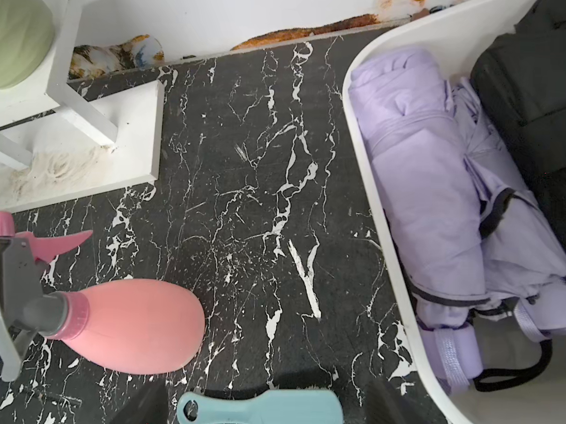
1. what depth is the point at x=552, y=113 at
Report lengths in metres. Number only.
0.193
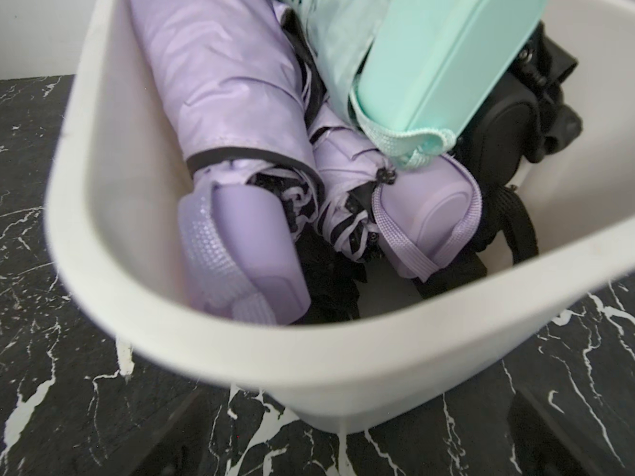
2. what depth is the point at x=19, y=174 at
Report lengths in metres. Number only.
0.299
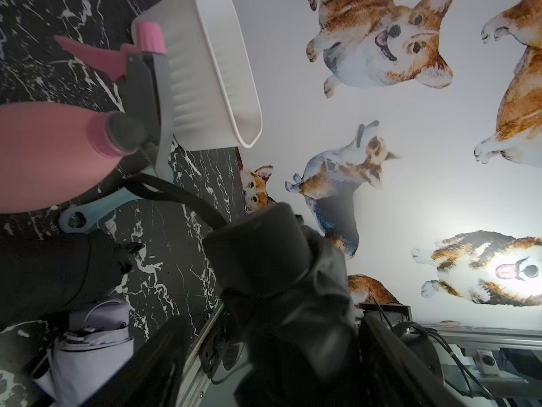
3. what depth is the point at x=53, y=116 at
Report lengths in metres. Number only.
0.157
